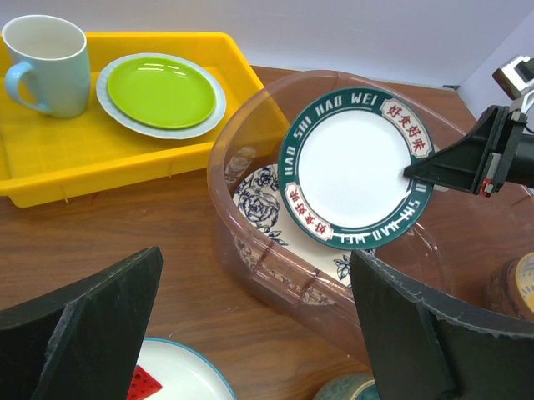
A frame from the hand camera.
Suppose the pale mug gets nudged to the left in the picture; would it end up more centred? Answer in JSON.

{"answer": "no"}

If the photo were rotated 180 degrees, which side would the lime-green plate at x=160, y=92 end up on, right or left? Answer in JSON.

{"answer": "right"}

